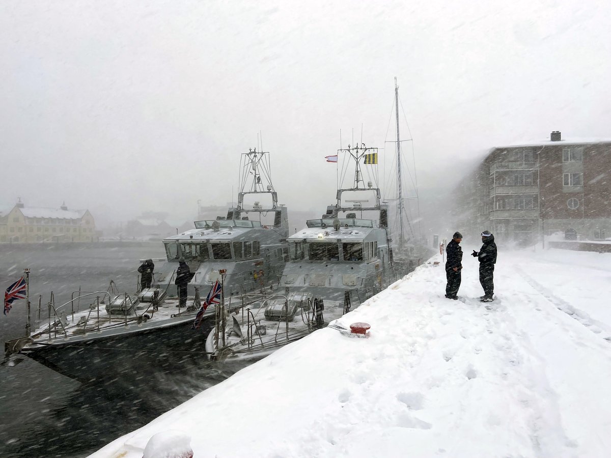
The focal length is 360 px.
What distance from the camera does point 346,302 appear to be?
9172mm

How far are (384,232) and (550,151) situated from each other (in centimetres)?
2866

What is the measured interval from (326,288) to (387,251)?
169 inches

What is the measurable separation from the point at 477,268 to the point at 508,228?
77.7 ft

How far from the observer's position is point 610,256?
57.4ft

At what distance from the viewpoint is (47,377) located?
1175cm

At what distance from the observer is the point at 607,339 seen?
16.8ft

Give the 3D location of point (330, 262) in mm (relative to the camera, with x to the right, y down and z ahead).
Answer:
(777, 1050, 11273)

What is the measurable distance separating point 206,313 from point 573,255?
65.9 feet

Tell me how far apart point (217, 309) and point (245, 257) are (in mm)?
5444

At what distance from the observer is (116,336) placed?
820 cm

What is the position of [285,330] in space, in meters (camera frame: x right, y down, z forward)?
(-0.45, 2.31, 8.20)

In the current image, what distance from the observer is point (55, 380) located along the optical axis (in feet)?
37.6

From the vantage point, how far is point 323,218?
14172mm

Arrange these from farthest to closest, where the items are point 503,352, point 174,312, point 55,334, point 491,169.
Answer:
point 491,169
point 174,312
point 55,334
point 503,352

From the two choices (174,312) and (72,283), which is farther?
(72,283)

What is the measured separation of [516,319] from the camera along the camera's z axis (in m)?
6.44

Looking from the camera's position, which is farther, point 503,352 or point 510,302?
point 510,302

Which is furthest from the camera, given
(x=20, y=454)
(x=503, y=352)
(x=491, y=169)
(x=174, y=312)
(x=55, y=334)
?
(x=491, y=169)

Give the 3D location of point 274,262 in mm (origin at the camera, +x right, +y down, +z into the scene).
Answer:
(-1222, 1344, 14211)

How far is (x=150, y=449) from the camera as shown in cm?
224

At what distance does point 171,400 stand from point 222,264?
16.2ft

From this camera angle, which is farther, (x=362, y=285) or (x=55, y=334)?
(x=362, y=285)
